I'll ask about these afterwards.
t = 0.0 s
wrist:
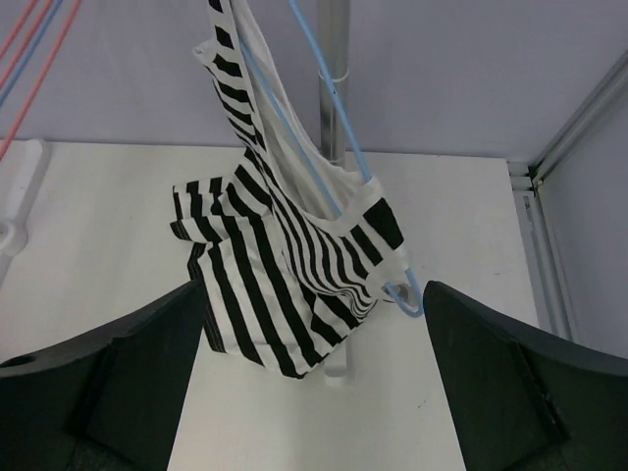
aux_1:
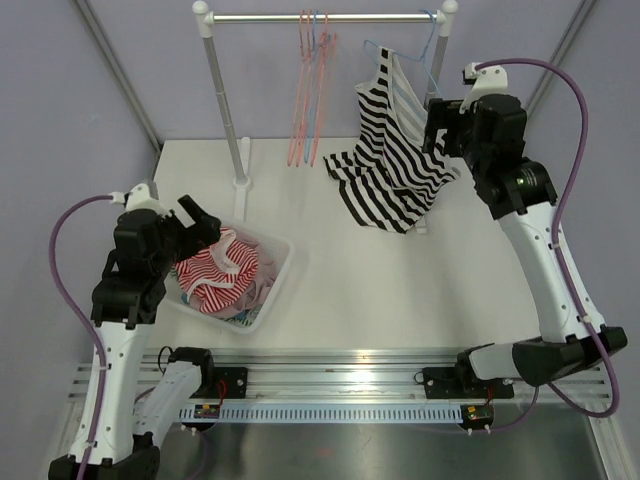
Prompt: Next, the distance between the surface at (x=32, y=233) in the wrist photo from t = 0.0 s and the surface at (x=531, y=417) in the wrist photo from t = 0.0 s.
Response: 28.7in.

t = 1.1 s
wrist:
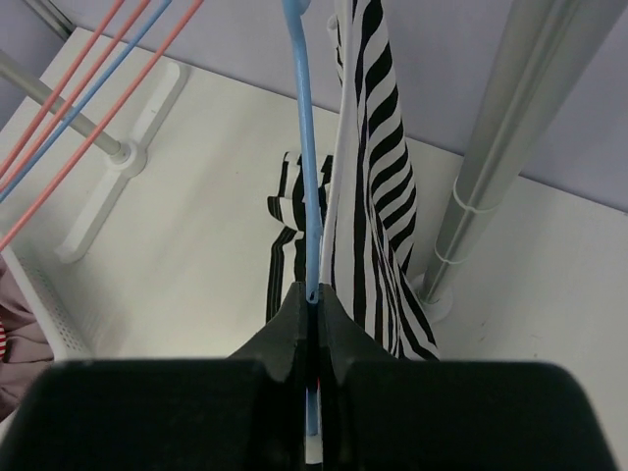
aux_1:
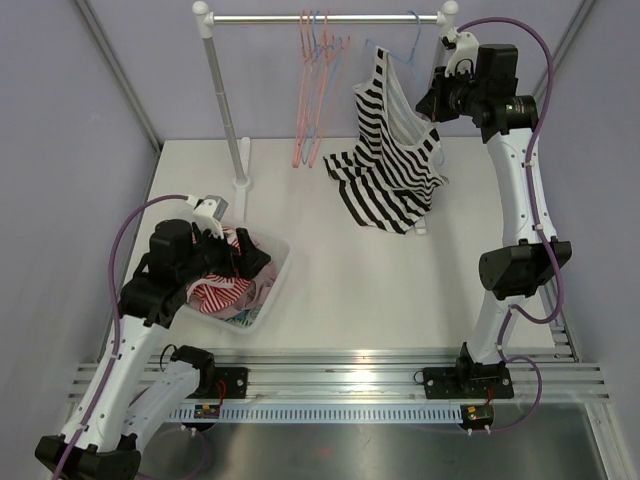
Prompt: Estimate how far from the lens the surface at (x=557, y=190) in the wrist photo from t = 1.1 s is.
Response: 19.7in.

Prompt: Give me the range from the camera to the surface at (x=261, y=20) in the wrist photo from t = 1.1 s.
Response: 18.5in.

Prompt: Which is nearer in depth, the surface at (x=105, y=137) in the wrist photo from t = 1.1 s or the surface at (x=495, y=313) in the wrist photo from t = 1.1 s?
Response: The surface at (x=495, y=313) in the wrist photo from t = 1.1 s.

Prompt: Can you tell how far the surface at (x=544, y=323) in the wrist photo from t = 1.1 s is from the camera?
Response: 18.1in.

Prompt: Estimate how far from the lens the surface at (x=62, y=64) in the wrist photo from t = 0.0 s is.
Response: 21.1in.

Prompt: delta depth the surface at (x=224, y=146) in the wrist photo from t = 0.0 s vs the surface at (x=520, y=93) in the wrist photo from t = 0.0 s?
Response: 5.4in.

